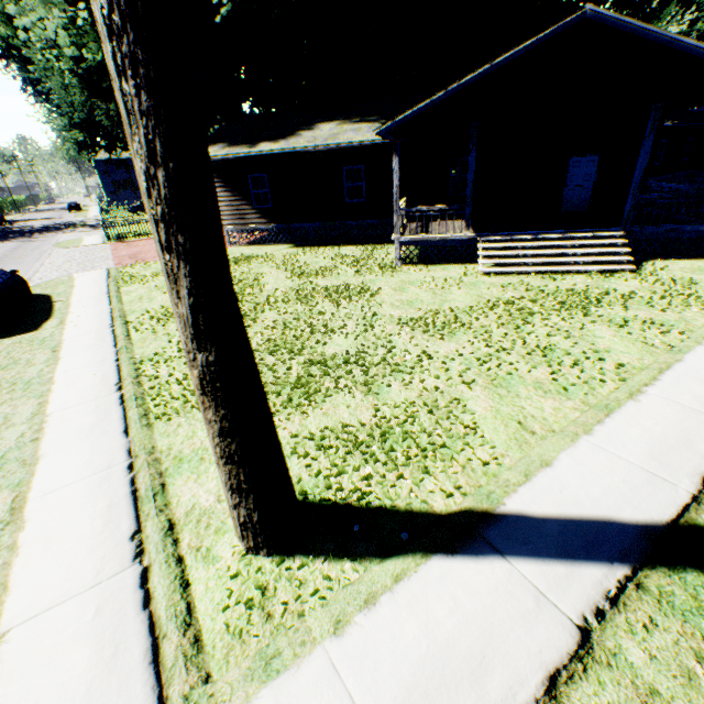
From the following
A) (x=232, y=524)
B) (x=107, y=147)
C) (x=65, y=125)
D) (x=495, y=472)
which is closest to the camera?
(x=232, y=524)

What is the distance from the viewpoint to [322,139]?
16.0 m

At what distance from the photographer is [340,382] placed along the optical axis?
6.58 m

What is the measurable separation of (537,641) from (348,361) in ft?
16.6

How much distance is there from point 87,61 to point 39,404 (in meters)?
24.9

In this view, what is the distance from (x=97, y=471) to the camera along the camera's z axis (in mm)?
4848

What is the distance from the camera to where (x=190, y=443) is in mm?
5359

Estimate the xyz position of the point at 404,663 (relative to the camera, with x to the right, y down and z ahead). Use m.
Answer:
(0.41, 2.43, 2.74)

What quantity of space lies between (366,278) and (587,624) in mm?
10838

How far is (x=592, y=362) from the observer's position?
6.47 meters

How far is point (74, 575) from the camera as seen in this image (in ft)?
11.7

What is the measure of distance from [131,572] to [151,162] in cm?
380

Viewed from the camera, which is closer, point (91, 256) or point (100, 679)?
point (100, 679)

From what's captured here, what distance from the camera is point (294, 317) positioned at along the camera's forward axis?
9.44 m

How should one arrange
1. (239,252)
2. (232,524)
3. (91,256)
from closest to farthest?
(232,524), (239,252), (91,256)

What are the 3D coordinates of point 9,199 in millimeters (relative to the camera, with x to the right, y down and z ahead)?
(-75989, -33786, 78062)

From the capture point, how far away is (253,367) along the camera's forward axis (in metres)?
2.97

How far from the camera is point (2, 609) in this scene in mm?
3316

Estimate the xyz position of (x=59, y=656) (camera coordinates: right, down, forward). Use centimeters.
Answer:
(-245, 256, 296)

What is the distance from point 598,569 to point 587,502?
783 millimetres

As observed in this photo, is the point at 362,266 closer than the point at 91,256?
Yes

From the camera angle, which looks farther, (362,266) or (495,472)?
(362,266)

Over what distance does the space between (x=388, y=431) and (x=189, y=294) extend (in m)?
3.60
